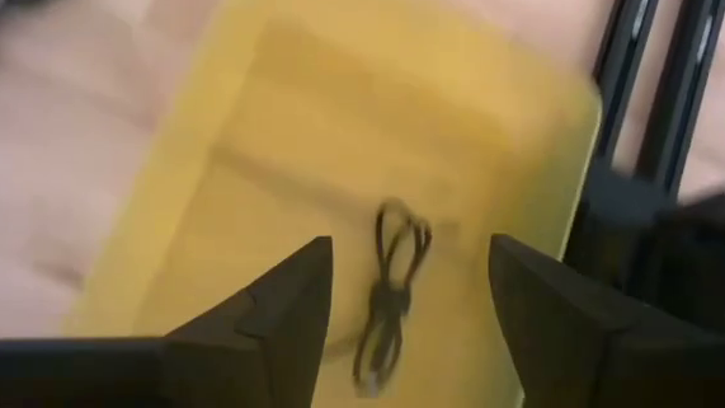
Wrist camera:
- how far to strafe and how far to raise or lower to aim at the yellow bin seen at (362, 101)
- 1.9 cm left and 1.3 cm up.
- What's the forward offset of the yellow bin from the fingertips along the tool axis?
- Roughly 16.0 cm.
